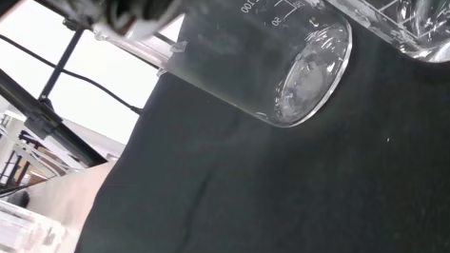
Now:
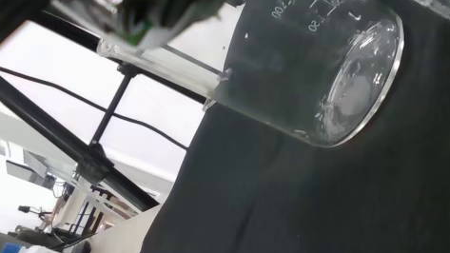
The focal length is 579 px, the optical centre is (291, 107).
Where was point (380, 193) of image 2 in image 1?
[325, 169]
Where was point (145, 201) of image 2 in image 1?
[93, 157]
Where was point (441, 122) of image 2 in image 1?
[377, 118]
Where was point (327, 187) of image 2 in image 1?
[281, 161]
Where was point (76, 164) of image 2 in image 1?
[23, 116]
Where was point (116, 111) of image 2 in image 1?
[65, 68]
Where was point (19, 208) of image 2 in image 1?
out of view
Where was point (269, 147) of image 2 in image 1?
[228, 120]
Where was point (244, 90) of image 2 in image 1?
[216, 75]
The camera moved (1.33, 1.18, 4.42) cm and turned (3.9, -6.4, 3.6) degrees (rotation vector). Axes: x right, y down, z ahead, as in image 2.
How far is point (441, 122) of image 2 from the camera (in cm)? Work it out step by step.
Match in image 1: (377, 118)
Lens distortion: small
With the camera's turn undone = (377, 118) rotated by (-3.9, 6.4, -3.6) degrees = (447, 151)
Disparity in y = 151 - 122 = 29 px
Pixels from centre = 151 - 107 = 44 px
Depth = (focal length · move down - pixels from centre · move ahead) / disparity = (579 · 1.18 - 44 · 4.42) / 29 = (683.22 - 194.48) / 29 = 488.74 / 29 = 16.9 cm
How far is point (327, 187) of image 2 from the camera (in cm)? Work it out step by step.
Match in image 1: (281, 161)
Lens distortion: small
With the camera's turn undone = (281, 161) rotated by (-3.9, 6.4, -3.6) degrees = (351, 200)
Disparity in x = 351 - 327 = 24 px
Pixels from centre = 351 - 291 = 60 px
Depth = (focal length · move right - pixels from centre · move ahead) / disparity = (579 · 1.33 - 60 · 4.42) / 24 = (770.07 - 265.2) / 24 = 504.87 / 24 = 21.0 cm
